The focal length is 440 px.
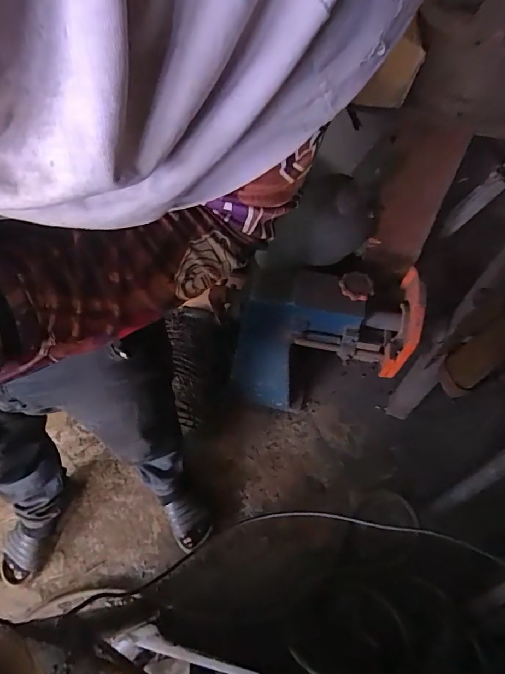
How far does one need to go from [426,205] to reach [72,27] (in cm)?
79.1

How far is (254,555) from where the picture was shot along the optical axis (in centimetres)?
100.3

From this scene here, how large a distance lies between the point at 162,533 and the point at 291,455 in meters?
0.373

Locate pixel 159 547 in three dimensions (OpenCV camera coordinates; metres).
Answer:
(-0.223, 0.502, 1.013)

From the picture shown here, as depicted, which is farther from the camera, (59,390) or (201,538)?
(201,538)

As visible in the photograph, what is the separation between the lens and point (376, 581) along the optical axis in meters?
0.959

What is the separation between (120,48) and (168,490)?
1.004m

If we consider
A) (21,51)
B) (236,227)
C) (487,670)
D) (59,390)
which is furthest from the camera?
(487,670)

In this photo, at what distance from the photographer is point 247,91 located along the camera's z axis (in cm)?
17.7

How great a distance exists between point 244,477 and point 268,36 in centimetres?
105.3

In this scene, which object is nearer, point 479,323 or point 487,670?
point 479,323

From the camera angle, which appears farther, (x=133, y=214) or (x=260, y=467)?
(x=260, y=467)

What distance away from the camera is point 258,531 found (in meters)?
1.023

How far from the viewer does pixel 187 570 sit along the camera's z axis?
988 millimetres

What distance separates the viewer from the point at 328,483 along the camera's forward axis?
3.630 ft

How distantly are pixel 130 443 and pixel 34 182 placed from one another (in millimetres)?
508

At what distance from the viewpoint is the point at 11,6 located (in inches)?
5.65

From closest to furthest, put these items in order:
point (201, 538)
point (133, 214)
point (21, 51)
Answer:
point (21, 51), point (133, 214), point (201, 538)

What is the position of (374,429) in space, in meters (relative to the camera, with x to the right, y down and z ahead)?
(0.328, 0.253, 1.190)

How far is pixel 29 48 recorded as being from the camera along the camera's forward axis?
15.4 centimetres

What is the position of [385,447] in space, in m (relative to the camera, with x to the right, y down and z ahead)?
(0.349, 0.295, 1.161)

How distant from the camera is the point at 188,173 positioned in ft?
0.639

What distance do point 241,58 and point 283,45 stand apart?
0.017m
